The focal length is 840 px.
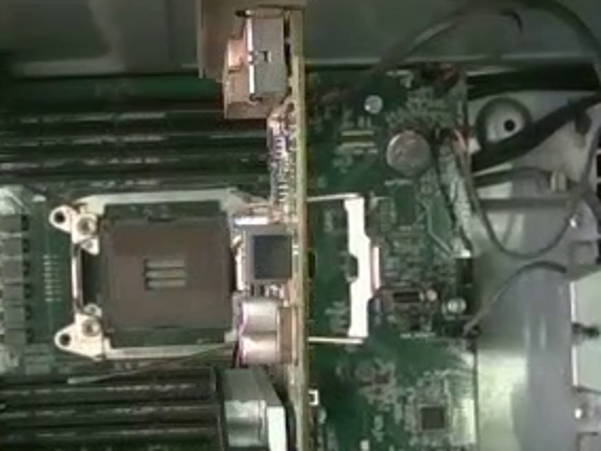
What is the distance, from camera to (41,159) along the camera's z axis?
0.374 m

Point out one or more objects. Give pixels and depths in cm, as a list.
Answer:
- motherboard (68, 435): 36.8 cm
- CPU socket (153, 269): 37.9 cm
- gpu (265, 305): 15.4 cm

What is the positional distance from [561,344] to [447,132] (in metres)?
0.118

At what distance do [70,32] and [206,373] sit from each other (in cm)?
16.1

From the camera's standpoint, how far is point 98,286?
0.375m

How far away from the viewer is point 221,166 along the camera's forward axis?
38.5 cm

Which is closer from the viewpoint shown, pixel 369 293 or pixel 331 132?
pixel 369 293

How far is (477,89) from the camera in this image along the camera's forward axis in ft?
1.366

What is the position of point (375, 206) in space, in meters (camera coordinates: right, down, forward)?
(0.034, -0.008, 0.395)

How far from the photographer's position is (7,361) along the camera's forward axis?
1.213ft

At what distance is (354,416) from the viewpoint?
389mm

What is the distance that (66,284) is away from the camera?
37.4 cm

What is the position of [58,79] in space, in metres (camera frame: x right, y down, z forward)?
(-0.112, -0.067, 0.379)

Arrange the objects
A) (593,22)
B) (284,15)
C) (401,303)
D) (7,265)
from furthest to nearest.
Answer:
(401,303)
(7,265)
(593,22)
(284,15)

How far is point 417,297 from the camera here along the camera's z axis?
1.267 feet

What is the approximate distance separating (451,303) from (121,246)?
0.509 ft

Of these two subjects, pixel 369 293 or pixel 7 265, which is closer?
pixel 369 293

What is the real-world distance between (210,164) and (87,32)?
89 millimetres
